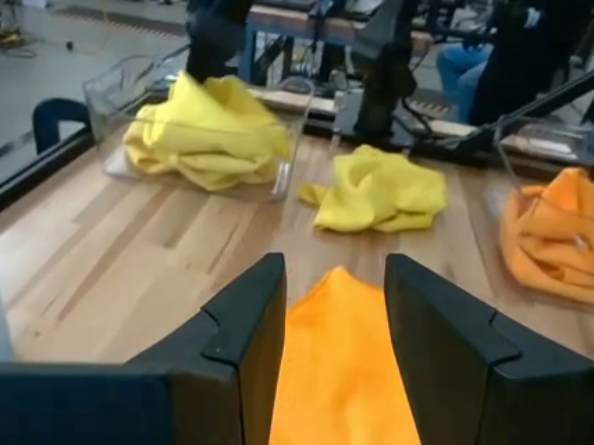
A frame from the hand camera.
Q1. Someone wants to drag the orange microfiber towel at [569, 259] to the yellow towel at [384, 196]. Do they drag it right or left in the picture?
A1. Left

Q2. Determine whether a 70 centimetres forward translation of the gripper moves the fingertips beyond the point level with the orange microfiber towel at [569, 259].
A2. Yes

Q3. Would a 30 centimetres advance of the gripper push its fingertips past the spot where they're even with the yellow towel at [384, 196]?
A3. No

